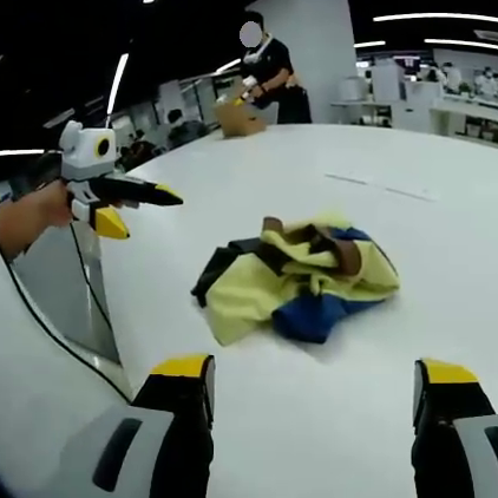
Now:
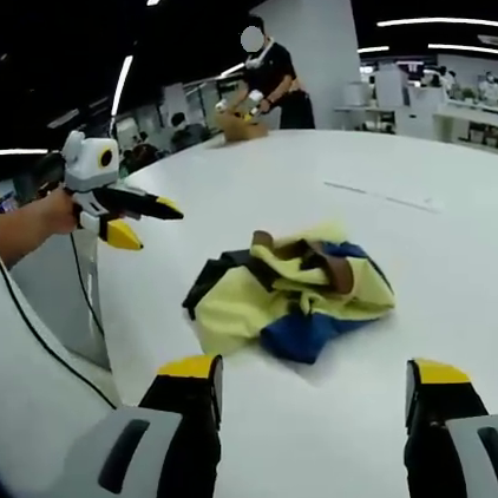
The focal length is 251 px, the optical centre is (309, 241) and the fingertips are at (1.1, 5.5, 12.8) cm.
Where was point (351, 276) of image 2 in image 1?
[358, 258]
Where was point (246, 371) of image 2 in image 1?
[256, 354]
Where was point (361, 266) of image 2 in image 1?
[368, 249]
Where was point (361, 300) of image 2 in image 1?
[368, 281]
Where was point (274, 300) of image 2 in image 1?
[284, 284]
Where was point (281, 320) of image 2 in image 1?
[292, 302]
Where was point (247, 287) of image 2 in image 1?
[257, 272]
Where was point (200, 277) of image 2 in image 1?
[208, 265]
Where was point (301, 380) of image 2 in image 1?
[311, 360]
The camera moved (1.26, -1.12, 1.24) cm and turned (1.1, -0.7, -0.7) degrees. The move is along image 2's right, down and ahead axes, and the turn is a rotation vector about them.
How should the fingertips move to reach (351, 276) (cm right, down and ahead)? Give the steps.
Match in image 1: (358, 258)
Lens distortion: too large to triangulate
Depth ≈ 23.5 cm
Right of the camera = (x − centre x) × depth / focal length = (351 − 309) × 23.5 / 251 = 3.9 cm
Down from the camera = (y − centre y) × depth / focal length = (276 − 241) × 23.5 / 251 = 3.3 cm
From the fingertips = (right, down, depth) − fingertips = (3.9, 3.3, 23.5) − (1.1, 5.5, 12.8) = (2.8, -2.2, 10.7) cm
Would closing now pinch that exact spot? no
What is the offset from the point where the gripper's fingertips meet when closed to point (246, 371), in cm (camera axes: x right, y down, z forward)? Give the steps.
Match in image 1: (256, 354)
Lens distortion: too large to triangulate
Depth ≈ 23.0 cm
Right of the camera ≈ -6.5 cm
Down from the camera ≈ 13.4 cm
From the fingertips = (right, down, depth) − fingertips = (-6.5, 13.4, 23.0) − (1.1, 5.5, 12.8) = (-7.6, 7.9, 10.2) cm
Would closing now pinch that exact spot? no
